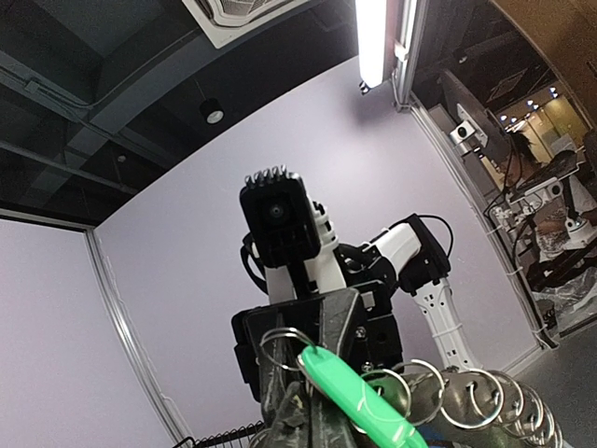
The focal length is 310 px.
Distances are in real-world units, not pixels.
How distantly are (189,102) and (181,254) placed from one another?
220.6cm

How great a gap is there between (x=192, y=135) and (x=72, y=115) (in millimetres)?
1375

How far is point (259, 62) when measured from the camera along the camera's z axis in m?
2.310

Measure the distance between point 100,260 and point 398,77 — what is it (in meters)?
1.003

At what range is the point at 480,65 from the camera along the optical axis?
2841 mm

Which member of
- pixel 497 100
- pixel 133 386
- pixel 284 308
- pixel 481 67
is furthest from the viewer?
pixel 497 100

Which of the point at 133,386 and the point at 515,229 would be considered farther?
the point at 133,386

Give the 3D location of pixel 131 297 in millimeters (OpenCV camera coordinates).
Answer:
(-537, 194, 838)

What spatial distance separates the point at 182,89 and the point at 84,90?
0.829 metres

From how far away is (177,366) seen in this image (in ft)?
2.596

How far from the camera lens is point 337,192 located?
0.756m

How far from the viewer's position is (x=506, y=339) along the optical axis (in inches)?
25.33

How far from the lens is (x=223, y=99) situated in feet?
8.579

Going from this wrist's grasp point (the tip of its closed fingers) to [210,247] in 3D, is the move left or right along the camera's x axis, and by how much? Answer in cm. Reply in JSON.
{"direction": "left", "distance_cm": 25.8}

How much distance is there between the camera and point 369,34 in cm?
52.0

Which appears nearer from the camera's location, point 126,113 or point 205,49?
point 205,49

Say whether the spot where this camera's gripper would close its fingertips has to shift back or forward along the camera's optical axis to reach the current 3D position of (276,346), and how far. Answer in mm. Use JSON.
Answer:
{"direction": "forward", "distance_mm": 45}

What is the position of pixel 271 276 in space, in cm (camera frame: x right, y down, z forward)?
(-2.9, 3.6, 25.4)

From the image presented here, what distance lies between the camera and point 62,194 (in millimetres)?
2440

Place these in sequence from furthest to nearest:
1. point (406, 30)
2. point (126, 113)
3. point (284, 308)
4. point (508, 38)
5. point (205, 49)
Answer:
point (508, 38) → point (126, 113) → point (205, 49) → point (406, 30) → point (284, 308)

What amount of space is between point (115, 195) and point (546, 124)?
5.561 metres

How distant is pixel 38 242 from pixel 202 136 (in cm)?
266.8

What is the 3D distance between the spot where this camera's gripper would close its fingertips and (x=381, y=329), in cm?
10.2

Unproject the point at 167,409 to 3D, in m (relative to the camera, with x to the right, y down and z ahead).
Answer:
(-0.418, 0.525, 0.773)

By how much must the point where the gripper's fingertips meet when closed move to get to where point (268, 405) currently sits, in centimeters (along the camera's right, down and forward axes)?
(-1.6, 1.2, 1.1)

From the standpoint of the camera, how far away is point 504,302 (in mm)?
656

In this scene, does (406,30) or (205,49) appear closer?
(406,30)
